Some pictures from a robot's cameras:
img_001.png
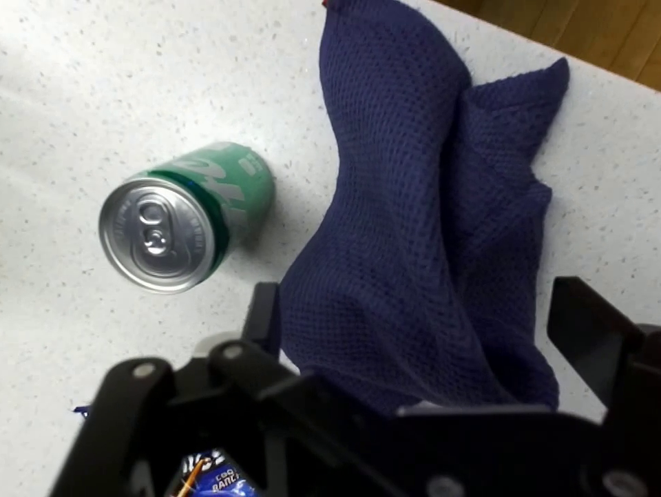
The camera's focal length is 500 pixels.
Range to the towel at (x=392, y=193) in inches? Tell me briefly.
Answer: I'd estimate 10.1 inches.
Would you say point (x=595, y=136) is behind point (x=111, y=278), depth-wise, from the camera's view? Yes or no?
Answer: No.
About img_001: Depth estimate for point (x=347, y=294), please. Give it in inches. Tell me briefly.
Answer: Close to 11.0 inches.
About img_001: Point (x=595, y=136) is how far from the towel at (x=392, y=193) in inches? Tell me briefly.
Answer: They're about 4.8 inches apart.
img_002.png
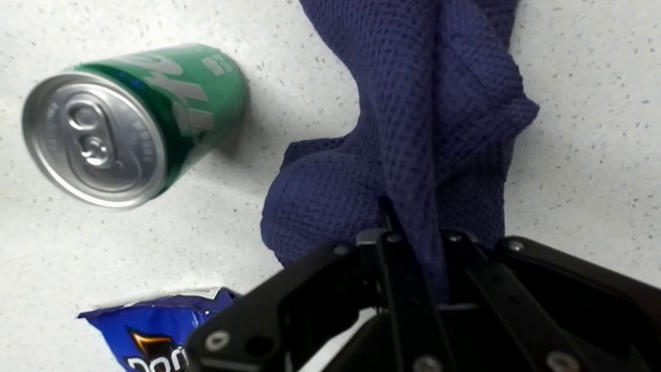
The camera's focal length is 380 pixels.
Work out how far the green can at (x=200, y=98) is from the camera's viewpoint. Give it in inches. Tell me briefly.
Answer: About 6.6 inches.
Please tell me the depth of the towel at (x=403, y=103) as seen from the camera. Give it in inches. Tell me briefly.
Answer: That's 5.2 inches.
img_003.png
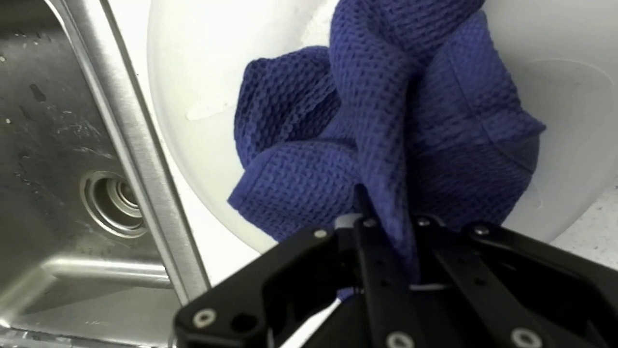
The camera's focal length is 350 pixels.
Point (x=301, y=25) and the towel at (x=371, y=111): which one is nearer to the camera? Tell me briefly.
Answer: The towel at (x=371, y=111) is closer to the camera.
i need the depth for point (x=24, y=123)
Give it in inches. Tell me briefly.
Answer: It's roughly 19.6 inches from the lens.
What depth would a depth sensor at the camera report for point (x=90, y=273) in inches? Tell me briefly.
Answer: 22.8 inches from the camera.
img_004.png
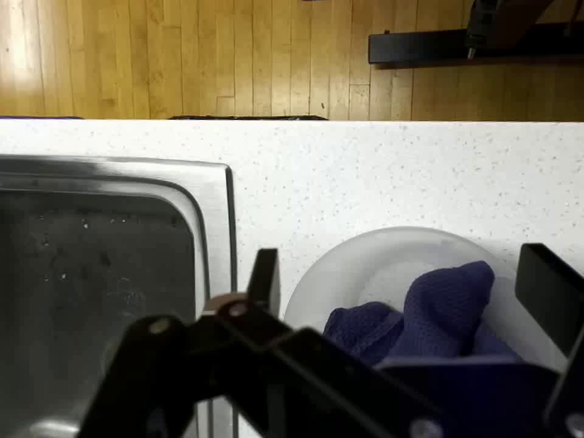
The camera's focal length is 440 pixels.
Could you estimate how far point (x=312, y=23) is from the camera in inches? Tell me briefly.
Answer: Maybe 53.1 inches.
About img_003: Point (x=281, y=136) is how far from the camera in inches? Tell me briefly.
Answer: Estimated at 7.5 inches.
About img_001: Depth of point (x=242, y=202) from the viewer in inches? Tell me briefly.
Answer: 9.9 inches.
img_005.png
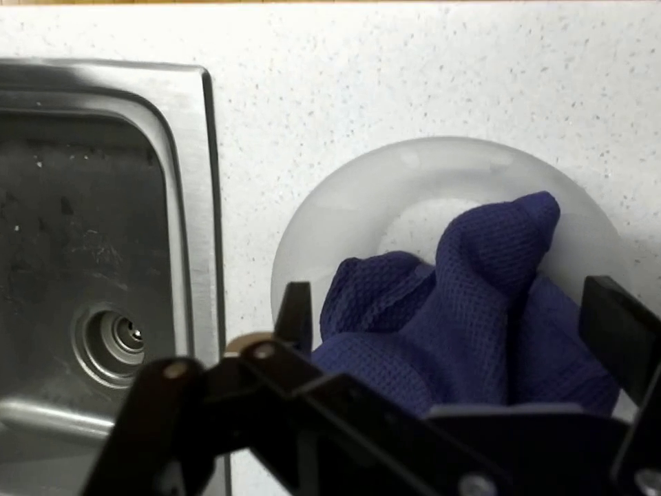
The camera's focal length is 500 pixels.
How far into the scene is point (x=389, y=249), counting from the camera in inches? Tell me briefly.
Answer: Its depth is about 14.4 inches.
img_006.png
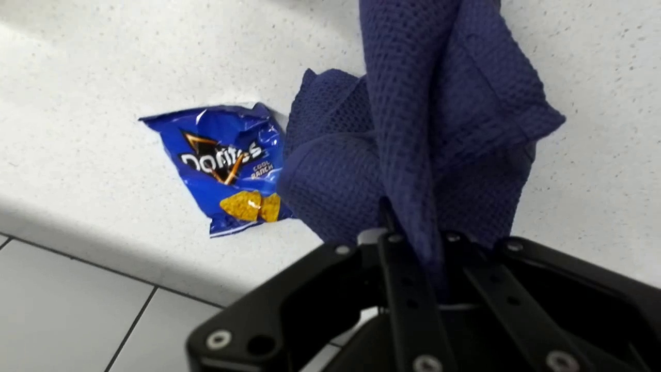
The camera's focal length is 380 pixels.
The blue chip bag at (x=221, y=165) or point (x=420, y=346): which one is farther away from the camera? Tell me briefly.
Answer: The blue chip bag at (x=221, y=165) is deeper.
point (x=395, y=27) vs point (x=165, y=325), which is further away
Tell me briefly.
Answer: Point (x=165, y=325) is the farther one.
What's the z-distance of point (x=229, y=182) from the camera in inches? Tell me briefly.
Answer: Close to 14.5 inches.
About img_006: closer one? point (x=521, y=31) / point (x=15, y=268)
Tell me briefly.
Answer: The closer one is point (x=521, y=31).
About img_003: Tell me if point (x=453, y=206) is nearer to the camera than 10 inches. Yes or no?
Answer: Yes.
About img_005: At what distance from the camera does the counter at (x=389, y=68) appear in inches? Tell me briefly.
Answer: The camera is 13.3 inches from the counter at (x=389, y=68).
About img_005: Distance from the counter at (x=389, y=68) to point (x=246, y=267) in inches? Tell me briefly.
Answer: Somewhere around 7.4 inches.
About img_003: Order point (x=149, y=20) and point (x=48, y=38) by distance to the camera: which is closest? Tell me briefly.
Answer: Point (x=149, y=20) is closer to the camera.
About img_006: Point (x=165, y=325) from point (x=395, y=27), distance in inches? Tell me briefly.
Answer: I'd say 20.4 inches.
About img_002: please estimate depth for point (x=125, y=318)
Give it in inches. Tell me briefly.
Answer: About 11.3 inches from the camera.
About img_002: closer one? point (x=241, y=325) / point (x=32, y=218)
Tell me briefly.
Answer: Point (x=241, y=325) is nearer.
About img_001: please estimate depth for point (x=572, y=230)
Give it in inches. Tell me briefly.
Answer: 11.8 inches from the camera.
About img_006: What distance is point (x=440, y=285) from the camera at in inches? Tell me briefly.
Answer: Its depth is about 4.5 inches.
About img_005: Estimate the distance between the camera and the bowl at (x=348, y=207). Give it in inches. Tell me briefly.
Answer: It's 13.4 inches away.
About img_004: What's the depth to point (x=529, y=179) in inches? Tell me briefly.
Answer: 14.4 inches from the camera.
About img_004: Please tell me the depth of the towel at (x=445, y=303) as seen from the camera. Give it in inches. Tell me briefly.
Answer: The camera is 13.6 inches from the towel at (x=445, y=303).
